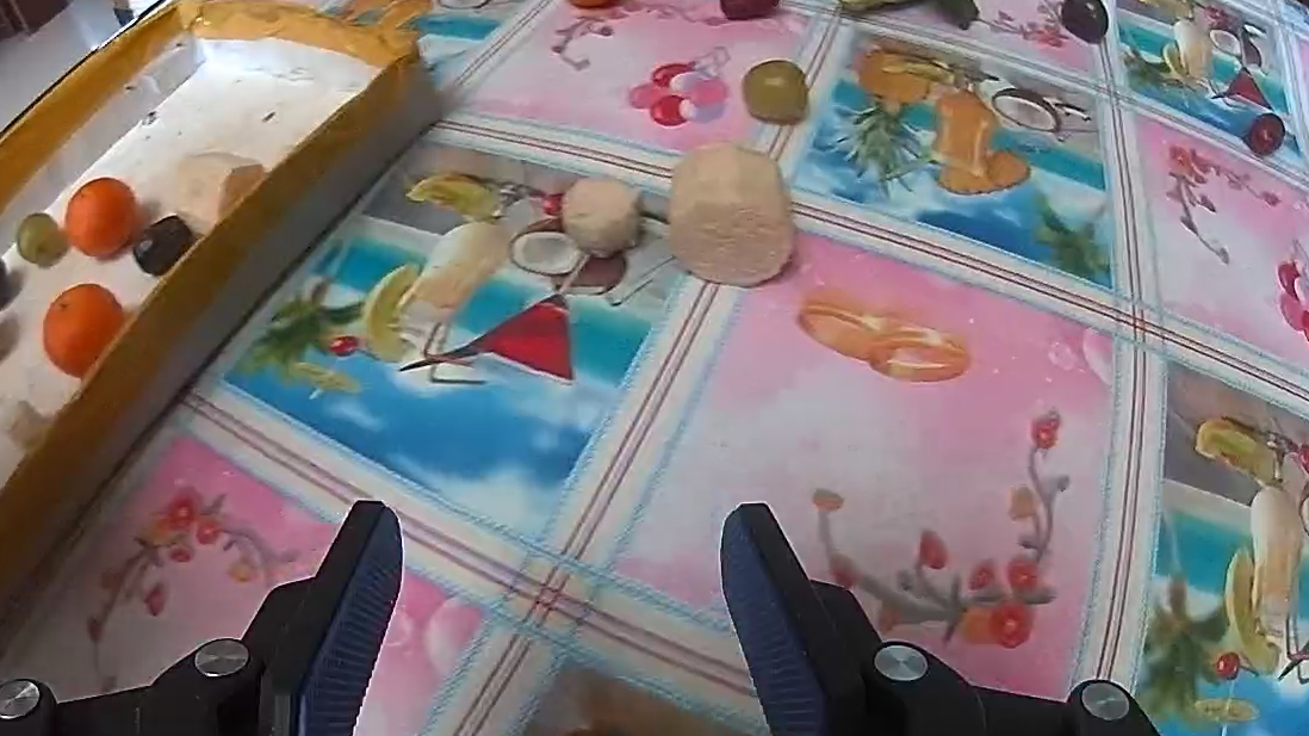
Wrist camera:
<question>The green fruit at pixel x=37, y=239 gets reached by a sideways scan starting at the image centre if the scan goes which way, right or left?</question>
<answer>left</answer>
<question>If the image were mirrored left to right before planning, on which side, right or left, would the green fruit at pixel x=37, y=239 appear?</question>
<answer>right</answer>
